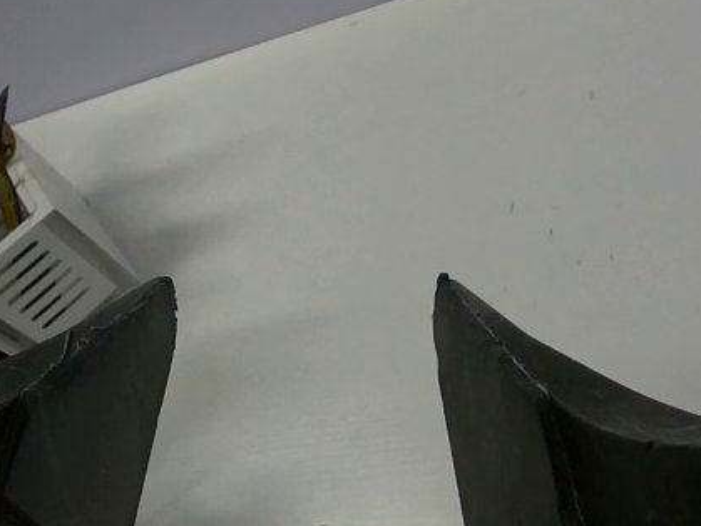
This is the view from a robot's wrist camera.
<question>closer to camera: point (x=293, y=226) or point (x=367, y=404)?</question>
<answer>point (x=367, y=404)</answer>
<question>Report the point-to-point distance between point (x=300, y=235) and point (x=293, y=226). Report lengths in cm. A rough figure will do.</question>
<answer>approximately 1 centimeter</answer>
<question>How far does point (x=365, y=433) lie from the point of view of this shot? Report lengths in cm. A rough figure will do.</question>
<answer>approximately 43 centimeters</answer>
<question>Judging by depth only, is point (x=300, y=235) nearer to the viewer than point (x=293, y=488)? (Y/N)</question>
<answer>N</answer>
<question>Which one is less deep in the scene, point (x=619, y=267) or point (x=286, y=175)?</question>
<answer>point (x=619, y=267)</answer>
